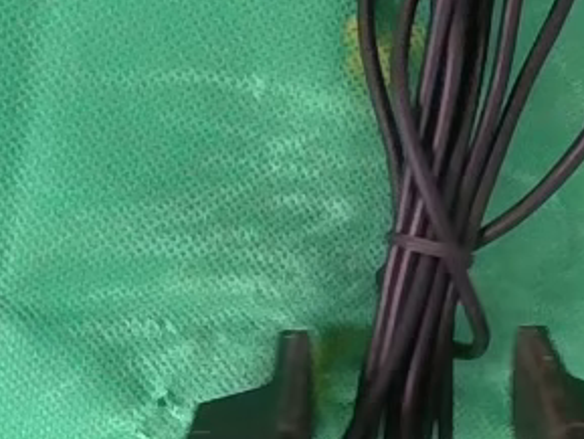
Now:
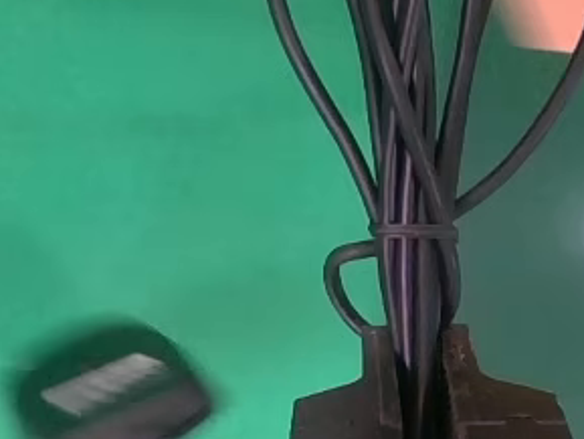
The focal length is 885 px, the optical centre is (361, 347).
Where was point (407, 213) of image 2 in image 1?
moved
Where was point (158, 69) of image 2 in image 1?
out of view
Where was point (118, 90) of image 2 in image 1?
out of view
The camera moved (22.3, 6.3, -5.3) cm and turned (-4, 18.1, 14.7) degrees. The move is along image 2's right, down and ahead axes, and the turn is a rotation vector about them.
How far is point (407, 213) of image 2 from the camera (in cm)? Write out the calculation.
Same point in image 1: it moved, so can't triangulate
Depth by eye ~ 13.8 cm
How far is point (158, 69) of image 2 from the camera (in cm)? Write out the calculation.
Same point in image 1: out of view, so can't triangulate
Depth by eye ~ 36.2 cm
